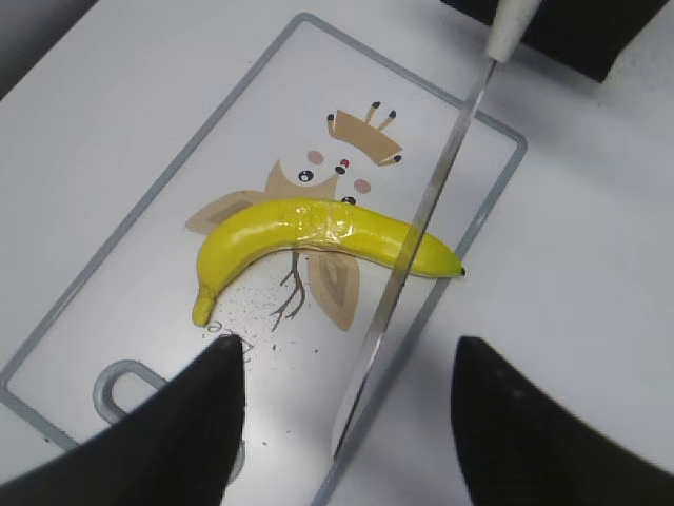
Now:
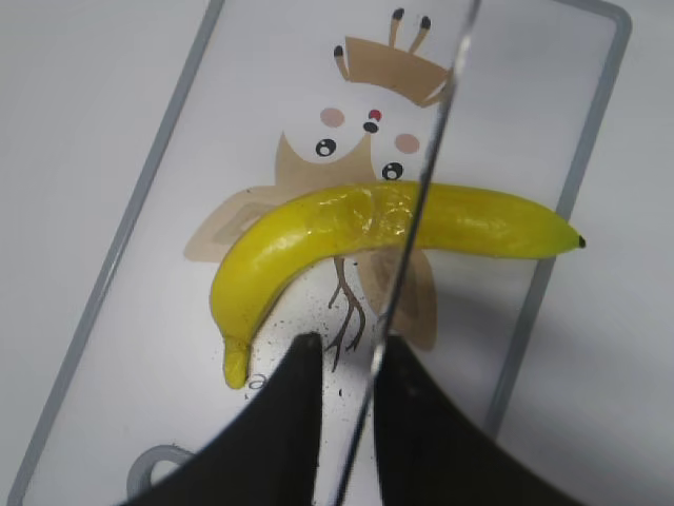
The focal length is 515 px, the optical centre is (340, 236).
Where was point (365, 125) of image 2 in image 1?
[337, 168]
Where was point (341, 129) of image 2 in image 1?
[319, 166]
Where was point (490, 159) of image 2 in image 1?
[416, 210]
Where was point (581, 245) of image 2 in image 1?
[462, 273]
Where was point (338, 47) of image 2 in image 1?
[331, 115]
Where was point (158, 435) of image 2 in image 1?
[129, 351]
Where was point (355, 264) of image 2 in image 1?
[306, 258]
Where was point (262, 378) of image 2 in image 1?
[218, 326]
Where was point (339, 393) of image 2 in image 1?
[273, 347]
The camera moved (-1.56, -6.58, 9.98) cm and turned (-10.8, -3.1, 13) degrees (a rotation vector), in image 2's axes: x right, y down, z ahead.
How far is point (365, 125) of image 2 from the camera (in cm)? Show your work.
Match in image 1: (337, 168)
Lens distortion: small
Without the rotation = (337, 168) rotated by (10.8, 3.1, -13) degrees = (338, 66)
Disparity in y = 66 - 125 = -59 px
Pixels from centre = 66 - 236 = -170 px
Depth = (focal length * move down - pixels from centre * move ahead) / disparity = (515 * (-6.58) - (-170) * 9.98) / (-59) = (-3388.7 - (-1696.6)) / (-59) = -1692.1 / (-59) = 28.7 cm
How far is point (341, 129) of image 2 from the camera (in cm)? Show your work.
Match in image 1: (319, 166)
Lens distortion: small
Without the rotation = (319, 166) rotated by (10.8, 3.1, -13) degrees = (319, 68)
Disparity in y = 68 - 129 = -61 px
Pixels from centre = 68 - 236 = -168 px
Depth = (focal length * move down - pixels from centre * move ahead) / disparity = (515 * (-6.58) - (-168) * 9.98) / (-61) = (-3388.7 - (-1676.64)) / (-61) = -1712.06 / (-61) = 28.1 cm
